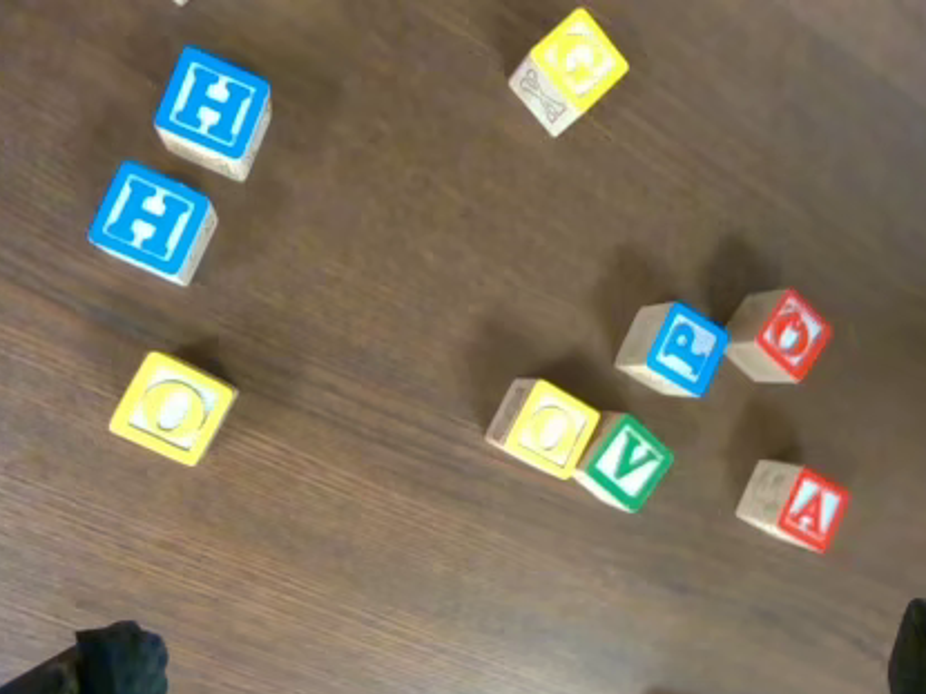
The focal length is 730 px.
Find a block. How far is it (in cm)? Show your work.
Location: (175, 405)
Endpoints: (130, 388), (217, 432)
Size in pixels = √((217 − 130)² + (432 − 388)²) = 97 px
Real size ≈ 3.2 cm
Depth = focal length × real size ÷ size in pixels = 730 × 3.2 ÷ 97 = 24.1 cm
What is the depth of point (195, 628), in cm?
27.9
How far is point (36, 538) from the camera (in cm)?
26.2
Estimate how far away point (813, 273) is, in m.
0.352
